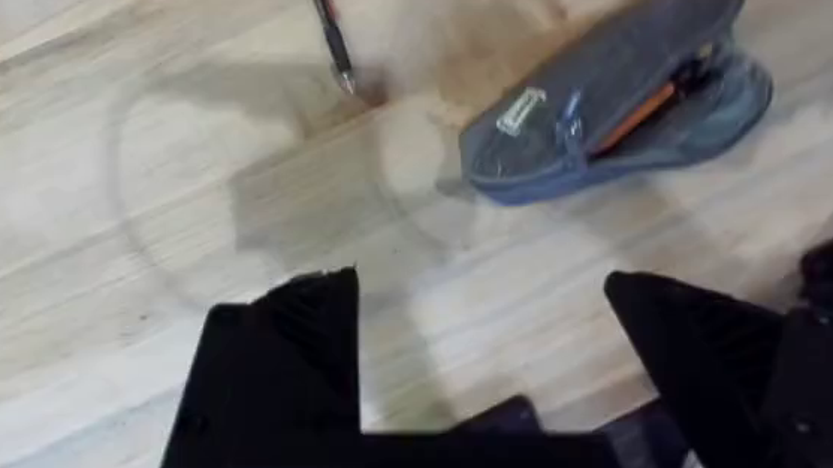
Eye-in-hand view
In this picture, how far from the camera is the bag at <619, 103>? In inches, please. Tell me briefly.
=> The bag at <619, 103> has a depth from the camera of 15.0 in.
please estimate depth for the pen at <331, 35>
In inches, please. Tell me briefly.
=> The z-distance from the camera to the pen at <331, 35> is 16.2 in.
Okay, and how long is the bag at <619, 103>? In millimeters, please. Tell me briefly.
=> At full length, the bag at <619, 103> measures close to 231 mm.
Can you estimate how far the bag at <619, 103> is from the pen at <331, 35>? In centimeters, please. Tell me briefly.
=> The straight-line distance between the pen at <331, 35> and the bag at <619, 103> is 21.4 cm.
